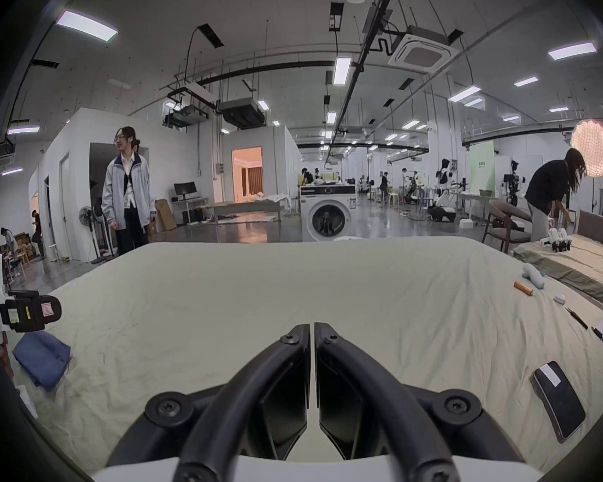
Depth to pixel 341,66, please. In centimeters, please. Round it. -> Maybe 304 cm.
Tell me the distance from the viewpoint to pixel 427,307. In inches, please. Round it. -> Approximately 15 in.
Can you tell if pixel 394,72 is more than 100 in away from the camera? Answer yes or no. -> Yes
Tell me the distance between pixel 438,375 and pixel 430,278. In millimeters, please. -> approx 357 mm
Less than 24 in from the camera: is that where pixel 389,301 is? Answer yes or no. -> Yes
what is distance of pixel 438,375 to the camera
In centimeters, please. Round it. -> Pixel 438,375 sits about 22 cm away.
